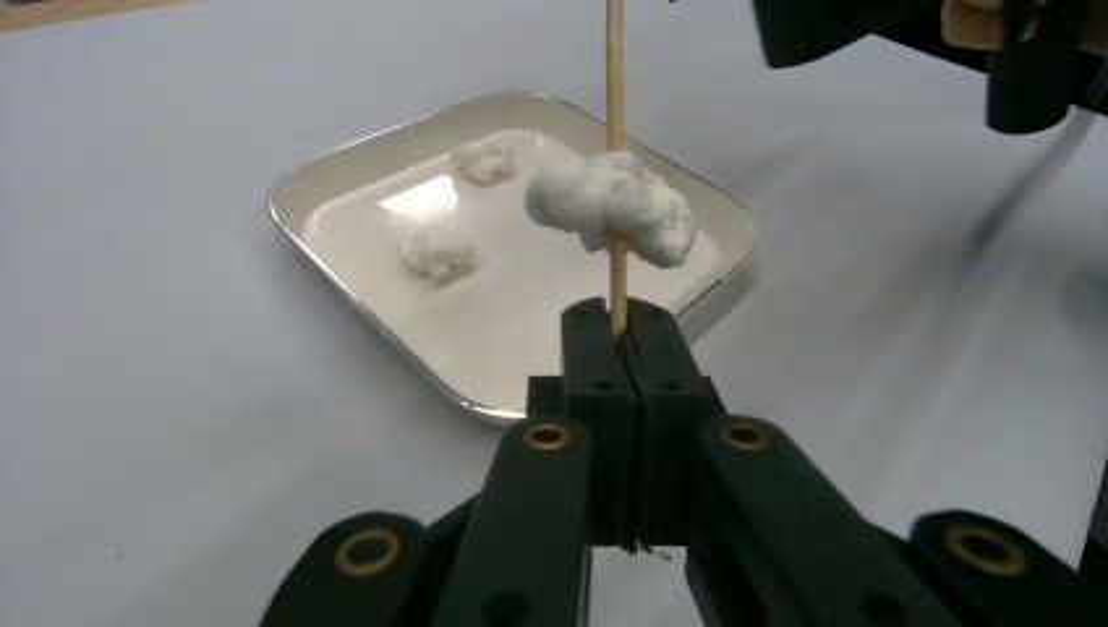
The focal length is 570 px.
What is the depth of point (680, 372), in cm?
8.3
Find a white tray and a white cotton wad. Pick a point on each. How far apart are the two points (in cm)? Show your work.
White tray: at (471, 320), depth ≈ 20.0 cm
White cotton wad: at (437, 249), depth ≈ 20.2 cm
Offset in the image plane ≈ 2.8 cm
Depth offset = 20.2 - 20.0 = 0.2 cm
Total distance = sqrt(offset in the image plane^2 + depth offset^2) = sqrt(2.8^2 + 0.2^2) = 2.8 cm
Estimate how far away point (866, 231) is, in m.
0.266
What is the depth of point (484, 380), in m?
0.183
